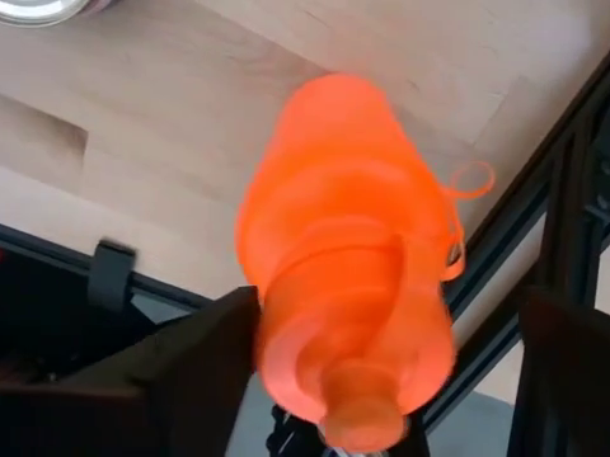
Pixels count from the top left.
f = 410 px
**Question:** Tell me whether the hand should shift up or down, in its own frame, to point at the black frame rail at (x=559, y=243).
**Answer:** In the gripper frame, the vertical direction toward the black frame rail at (x=559, y=243) is down.

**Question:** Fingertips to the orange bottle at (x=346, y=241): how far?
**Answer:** Around 2.0 centimetres to the orange bottle at (x=346, y=241).

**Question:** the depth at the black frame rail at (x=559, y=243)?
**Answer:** The depth is 20.4 centimetres.

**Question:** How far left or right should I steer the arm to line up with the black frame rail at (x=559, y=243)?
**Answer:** For the black frame rail at (x=559, y=243): 9.5 centimetres to the right.

